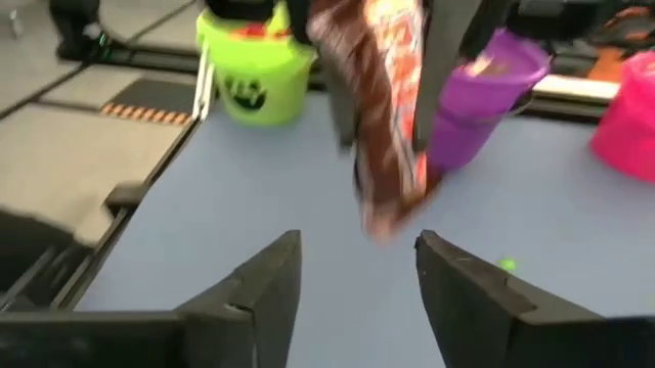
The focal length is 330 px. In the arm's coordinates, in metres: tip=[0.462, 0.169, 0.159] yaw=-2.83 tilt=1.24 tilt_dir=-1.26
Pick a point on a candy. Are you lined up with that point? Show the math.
Candy: at (390, 122)
Spot straight below the gripper: below the image
Gap right in the image: about 0.009 m
Gap up in the image: about 0.025 m
Image right, in the arm's axes = (cos(yaw), sin(yaw)) = (cos(-2.83), sin(-2.83)) = (-0.952, -0.307)
Image up, in the arm's axes = (-sin(yaw), cos(yaw)) = (0.307, -0.952)
Move = gap right * image right + gap up * image up = 0.009 * (-0.952, -0.307) + 0.025 * (0.307, -0.952) = (-0.001, -0.027) m
Goal = tip + move = (0.462, 0.169) + (-0.001, -0.027) = (0.461, 0.142) m
Length of the move = sqrt((-0.001)^2 + (-0.027)^2) = 0.027 m
Lined up (within 0.02 m)? 0.027 >= 0.02, so no
